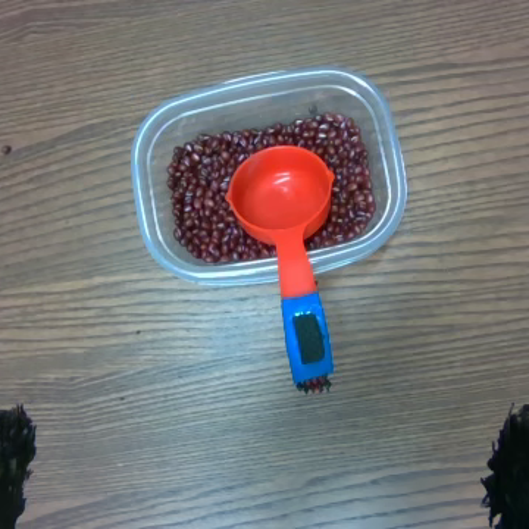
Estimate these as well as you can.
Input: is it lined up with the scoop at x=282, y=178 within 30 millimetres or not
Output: yes
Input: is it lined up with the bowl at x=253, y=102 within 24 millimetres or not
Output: no
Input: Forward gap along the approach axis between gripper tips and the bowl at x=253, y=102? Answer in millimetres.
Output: approx. 236 millimetres
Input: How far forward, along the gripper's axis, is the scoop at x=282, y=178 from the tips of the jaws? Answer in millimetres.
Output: approx. 242 millimetres
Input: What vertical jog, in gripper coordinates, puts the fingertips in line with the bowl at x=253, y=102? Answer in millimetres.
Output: up: 39 millimetres
